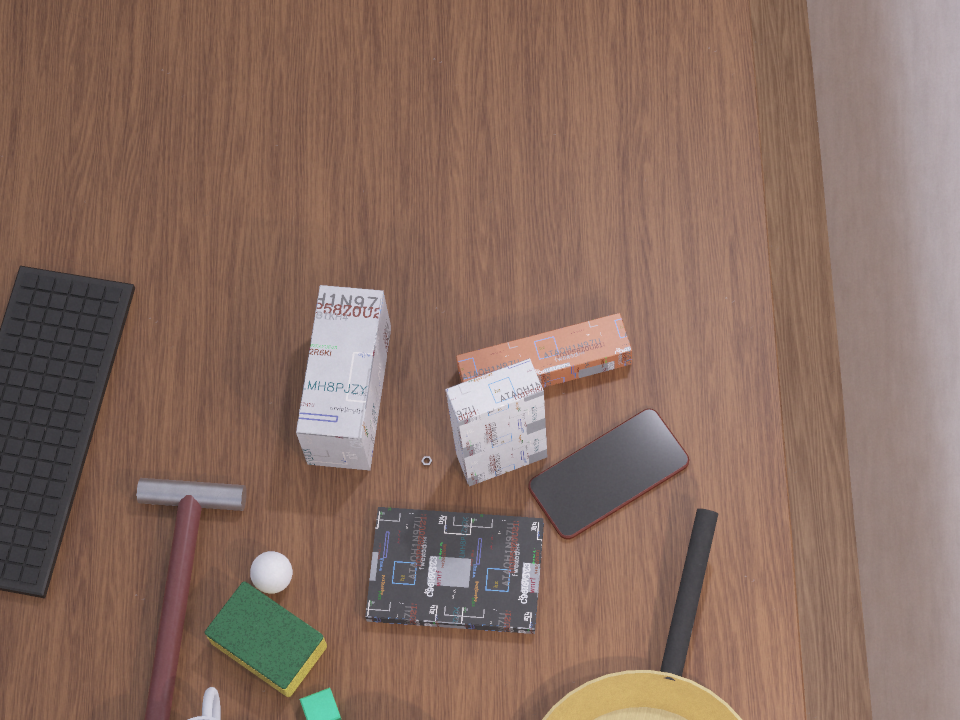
### Depth estimate for the box at pixel (x=498, y=421), please. Roughly is fine. Write numbers in words.
Two hundred five centimetres

### Depth estimate for the phone at pixel (x=608, y=473), please. Roughly is fine. Write numbers in words.
Two hundred seventeen centimetres

### Depth estimate for the book at pixel (x=455, y=570), please. Roughly is fine. Write numbers in words.
Two hundred thirteen centimetres

### Depth estimate for the spot at (x=473, y=76), please. Roughly is fine. Write numbers in words.
Two hundred thirty-seven centimetres

